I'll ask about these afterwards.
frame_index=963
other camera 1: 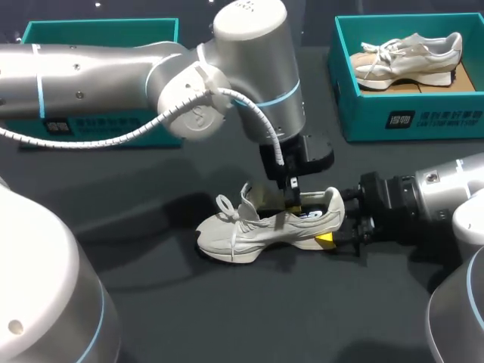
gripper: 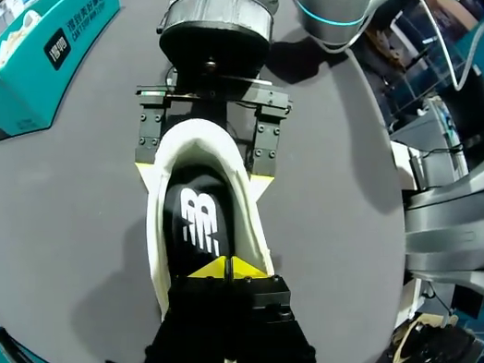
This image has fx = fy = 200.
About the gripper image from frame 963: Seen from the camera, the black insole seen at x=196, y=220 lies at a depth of 14.6 cm.
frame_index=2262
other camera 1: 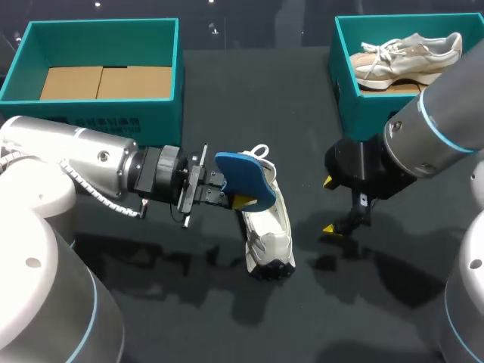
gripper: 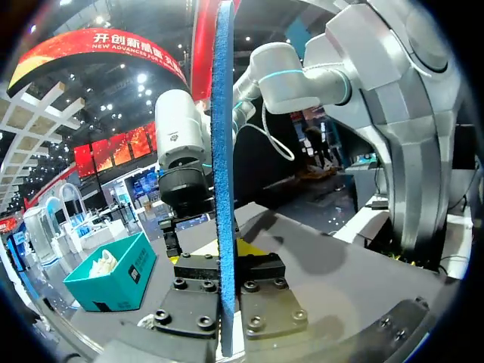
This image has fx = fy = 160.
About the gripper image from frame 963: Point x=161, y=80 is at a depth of 23.4 cm.
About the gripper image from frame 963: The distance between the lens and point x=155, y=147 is 15.3 cm.
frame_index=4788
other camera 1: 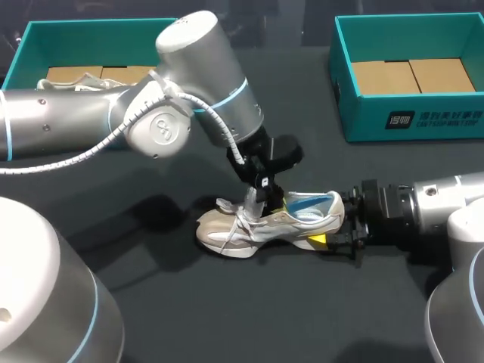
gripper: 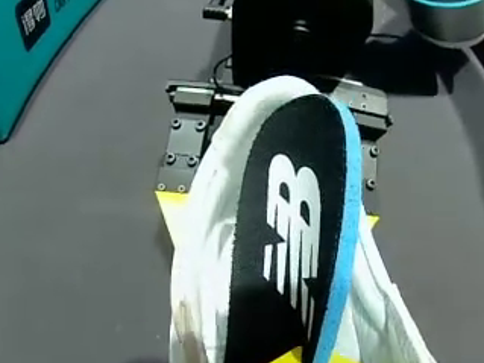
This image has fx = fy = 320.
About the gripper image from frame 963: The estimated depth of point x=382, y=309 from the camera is 22.5 cm.
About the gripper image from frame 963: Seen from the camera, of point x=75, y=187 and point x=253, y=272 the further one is point x=75, y=187.
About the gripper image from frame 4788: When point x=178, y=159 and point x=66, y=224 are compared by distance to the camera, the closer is point x=178, y=159.
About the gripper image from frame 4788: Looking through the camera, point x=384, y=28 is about 40.5 cm away.
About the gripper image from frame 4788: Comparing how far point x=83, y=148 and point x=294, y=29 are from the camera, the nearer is point x=294, y=29.
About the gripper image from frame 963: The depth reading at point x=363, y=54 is 176.1 cm.
